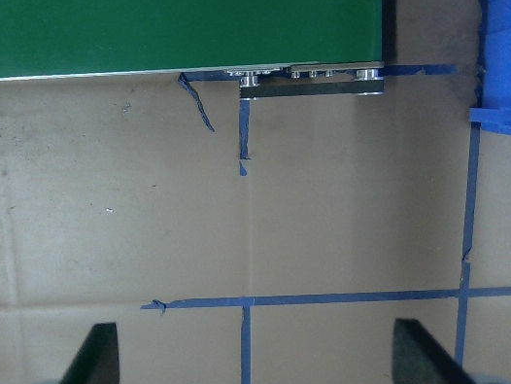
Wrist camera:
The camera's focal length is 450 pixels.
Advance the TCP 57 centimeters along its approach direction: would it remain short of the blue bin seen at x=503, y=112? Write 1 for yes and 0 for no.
0
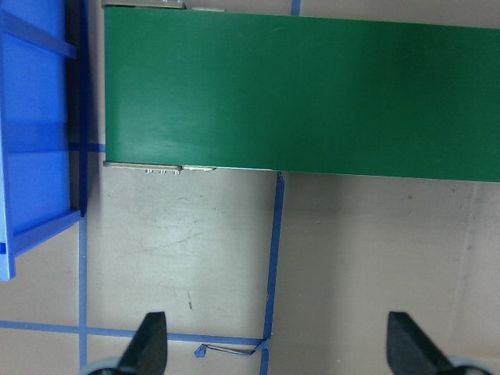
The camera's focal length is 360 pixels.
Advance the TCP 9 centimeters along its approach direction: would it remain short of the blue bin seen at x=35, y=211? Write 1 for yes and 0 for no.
1
